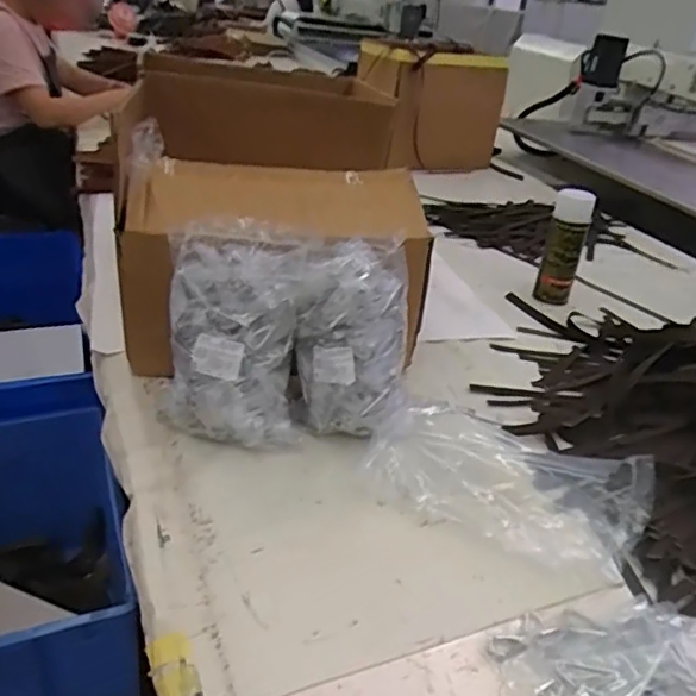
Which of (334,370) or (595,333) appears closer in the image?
(334,370)

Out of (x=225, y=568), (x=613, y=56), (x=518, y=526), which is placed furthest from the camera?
(x=613, y=56)

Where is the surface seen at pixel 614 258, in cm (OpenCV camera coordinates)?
(57.3, -19.2, 140.7)

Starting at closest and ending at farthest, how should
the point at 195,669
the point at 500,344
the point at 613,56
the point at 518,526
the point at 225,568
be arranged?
the point at 195,669, the point at 225,568, the point at 518,526, the point at 500,344, the point at 613,56

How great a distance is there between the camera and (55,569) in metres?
1.46

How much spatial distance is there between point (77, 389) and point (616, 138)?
1.79 metres

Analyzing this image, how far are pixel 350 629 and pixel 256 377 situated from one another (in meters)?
0.27

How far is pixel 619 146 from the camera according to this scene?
6.935 feet

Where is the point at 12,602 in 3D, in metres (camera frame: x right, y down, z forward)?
(-0.649, 0.493, 1.311)

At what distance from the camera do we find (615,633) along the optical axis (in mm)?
553

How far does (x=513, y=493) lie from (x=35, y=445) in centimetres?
107.6

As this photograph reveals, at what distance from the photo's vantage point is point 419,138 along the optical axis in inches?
74.03

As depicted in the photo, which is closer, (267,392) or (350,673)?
(350,673)

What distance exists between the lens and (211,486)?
2.216 ft

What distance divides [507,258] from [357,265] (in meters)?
0.73

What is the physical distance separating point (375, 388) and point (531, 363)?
0.34m

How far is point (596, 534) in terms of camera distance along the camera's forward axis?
2.220ft

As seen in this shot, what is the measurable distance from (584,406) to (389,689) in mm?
494

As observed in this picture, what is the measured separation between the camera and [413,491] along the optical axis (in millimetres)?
697

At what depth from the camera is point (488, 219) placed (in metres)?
1.54

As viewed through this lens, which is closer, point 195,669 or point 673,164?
point 195,669

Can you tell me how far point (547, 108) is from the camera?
7.204ft

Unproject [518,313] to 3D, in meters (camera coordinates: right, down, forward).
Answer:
(0.317, -0.064, 1.226)
